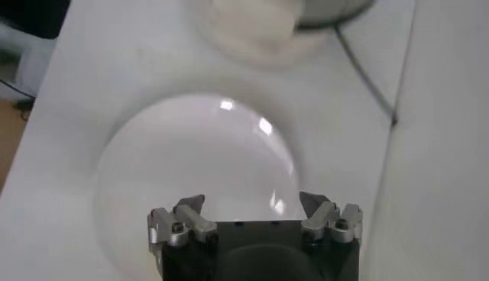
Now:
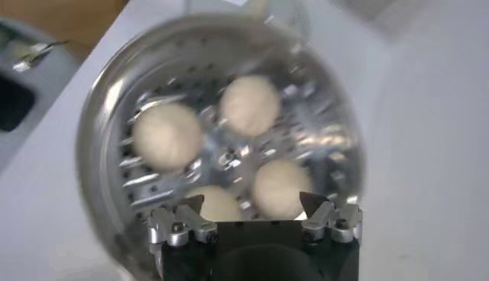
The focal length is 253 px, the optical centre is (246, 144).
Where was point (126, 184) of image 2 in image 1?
out of view
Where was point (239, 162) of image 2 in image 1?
out of view
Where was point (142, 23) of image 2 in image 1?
out of view
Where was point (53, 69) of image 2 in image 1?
out of view
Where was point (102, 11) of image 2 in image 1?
out of view
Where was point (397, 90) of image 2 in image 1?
out of view
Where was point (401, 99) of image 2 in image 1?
out of view
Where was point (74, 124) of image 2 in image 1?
out of view
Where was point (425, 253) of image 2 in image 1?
out of view
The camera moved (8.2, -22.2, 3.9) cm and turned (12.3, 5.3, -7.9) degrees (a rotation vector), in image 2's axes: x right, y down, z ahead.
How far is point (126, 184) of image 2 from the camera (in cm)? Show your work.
Match in image 1: out of view, so can't triangulate
Depth ~ 27.8 cm
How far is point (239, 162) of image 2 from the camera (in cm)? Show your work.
Match in image 1: out of view, so can't triangulate
Depth ~ 32.6 cm
